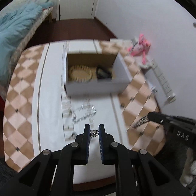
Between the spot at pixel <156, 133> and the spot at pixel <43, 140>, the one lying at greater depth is the spot at pixel <156, 133>.
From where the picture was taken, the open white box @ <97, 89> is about 25.6 centimetres away.
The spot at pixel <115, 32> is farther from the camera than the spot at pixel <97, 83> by 100.0 centimetres.
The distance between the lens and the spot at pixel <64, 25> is 135.6 centimetres.
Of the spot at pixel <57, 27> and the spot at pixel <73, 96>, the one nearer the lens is the spot at pixel <73, 96>.
